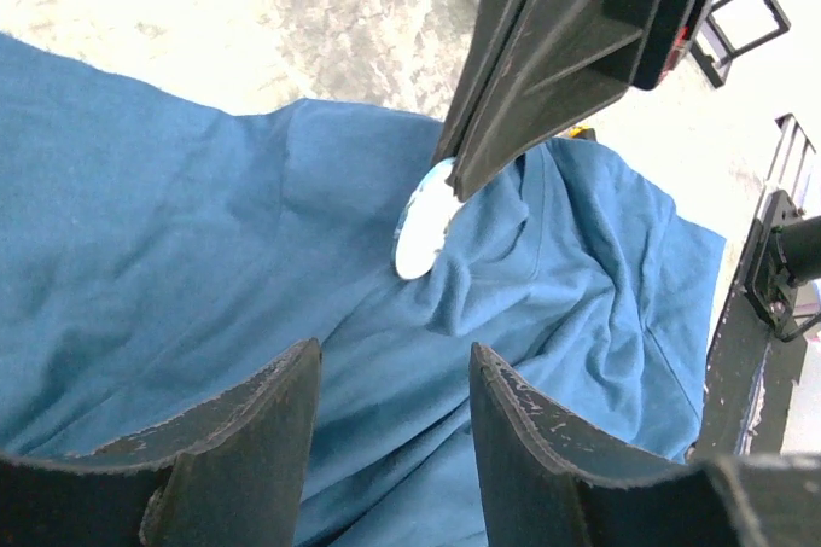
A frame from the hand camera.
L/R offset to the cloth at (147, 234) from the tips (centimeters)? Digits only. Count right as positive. -10.4
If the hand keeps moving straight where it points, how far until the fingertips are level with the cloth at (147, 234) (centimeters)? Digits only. 7.1
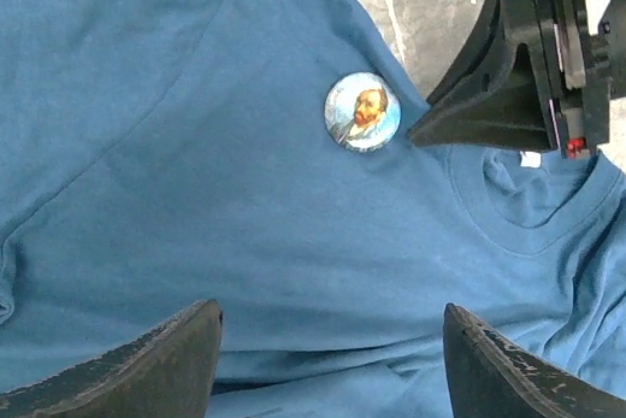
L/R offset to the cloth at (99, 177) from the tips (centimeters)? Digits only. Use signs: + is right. -10.8
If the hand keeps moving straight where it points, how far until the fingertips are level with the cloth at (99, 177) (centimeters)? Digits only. 9.1
